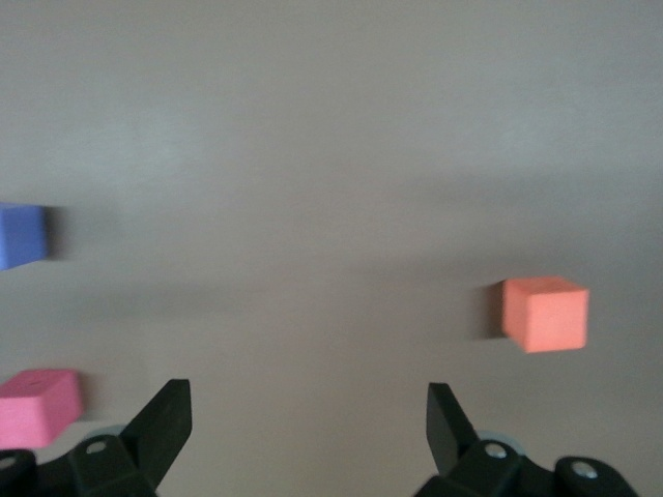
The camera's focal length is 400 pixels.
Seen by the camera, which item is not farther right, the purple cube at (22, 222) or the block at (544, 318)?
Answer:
the purple cube
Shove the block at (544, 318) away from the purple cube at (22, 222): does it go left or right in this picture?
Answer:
right
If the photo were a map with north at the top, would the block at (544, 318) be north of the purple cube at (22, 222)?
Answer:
no
